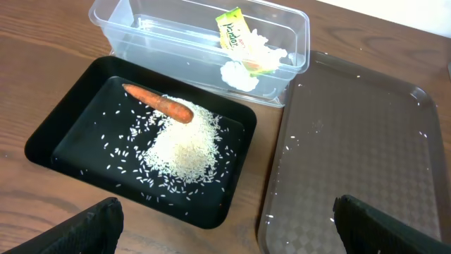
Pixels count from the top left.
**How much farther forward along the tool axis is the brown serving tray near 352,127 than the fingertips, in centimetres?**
30.6 cm

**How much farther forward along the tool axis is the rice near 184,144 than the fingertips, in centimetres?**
23.7 cm

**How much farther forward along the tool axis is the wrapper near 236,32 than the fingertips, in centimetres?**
35.8 cm

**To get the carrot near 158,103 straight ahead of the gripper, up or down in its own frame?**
Down

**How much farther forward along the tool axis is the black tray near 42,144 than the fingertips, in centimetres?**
19.5 cm

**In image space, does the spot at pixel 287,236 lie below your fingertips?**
Yes

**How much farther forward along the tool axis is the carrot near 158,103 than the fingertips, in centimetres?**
26.5 cm

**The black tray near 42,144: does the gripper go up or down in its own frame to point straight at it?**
Down

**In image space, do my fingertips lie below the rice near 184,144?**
Yes

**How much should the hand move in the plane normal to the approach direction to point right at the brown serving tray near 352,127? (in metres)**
Right 0.231 m / down 0.111 m

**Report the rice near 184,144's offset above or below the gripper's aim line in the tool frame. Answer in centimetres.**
Down 10.7 cm

